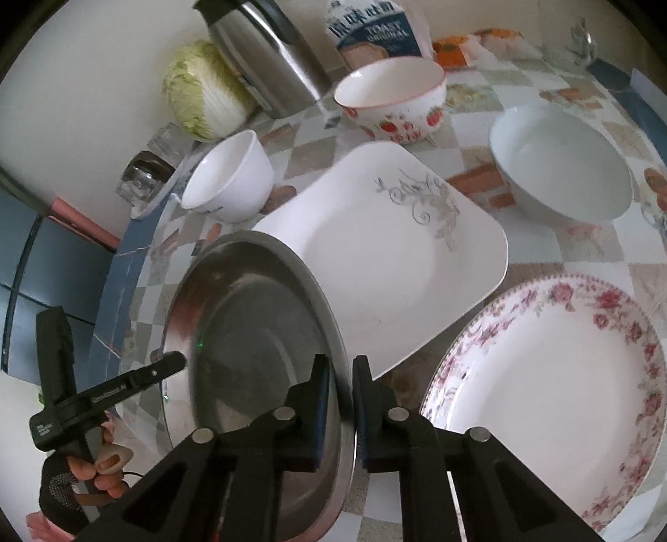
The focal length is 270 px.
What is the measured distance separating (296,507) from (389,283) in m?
0.159

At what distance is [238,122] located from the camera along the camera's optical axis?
1.378 feet

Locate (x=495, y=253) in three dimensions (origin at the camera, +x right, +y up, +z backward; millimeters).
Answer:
(94, 12, -133)

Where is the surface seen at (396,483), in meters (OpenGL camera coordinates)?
(0.041, -0.135, -0.126)

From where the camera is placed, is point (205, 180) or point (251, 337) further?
point (205, 180)

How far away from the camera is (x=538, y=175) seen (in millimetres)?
149

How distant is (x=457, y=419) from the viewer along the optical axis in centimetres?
12.4

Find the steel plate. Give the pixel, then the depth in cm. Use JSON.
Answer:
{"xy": [255, 334], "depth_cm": 17.7}

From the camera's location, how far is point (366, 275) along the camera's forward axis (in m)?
0.193

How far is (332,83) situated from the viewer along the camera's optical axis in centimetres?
37.8

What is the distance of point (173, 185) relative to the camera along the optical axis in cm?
48.8

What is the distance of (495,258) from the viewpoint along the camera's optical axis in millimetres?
132

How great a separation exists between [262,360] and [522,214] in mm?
221

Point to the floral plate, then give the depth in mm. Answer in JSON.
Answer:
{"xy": [548, 377], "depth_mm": 111}

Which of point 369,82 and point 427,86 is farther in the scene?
point 369,82

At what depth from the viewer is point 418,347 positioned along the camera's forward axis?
134mm

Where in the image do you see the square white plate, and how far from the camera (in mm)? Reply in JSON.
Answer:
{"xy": [397, 256], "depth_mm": 188}

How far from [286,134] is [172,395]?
0.364 meters

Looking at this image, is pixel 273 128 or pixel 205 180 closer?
pixel 205 180

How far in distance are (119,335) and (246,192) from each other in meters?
0.385
